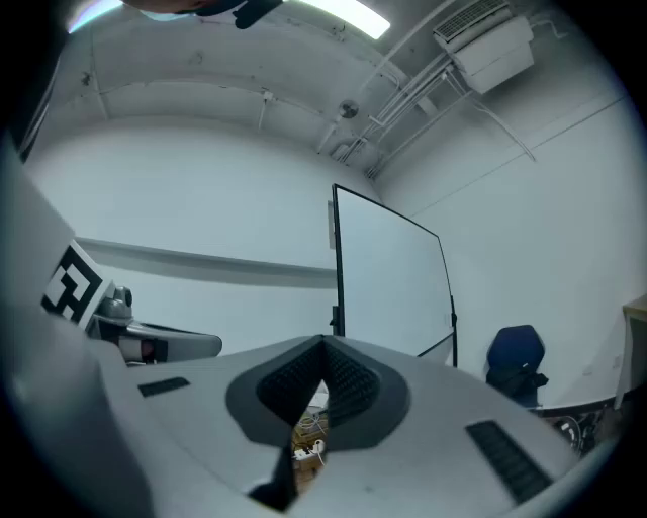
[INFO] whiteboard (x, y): (x=389, y=288)
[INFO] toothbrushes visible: no
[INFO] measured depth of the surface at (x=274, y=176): 130.9 centimeters
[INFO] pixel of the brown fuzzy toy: not in the image
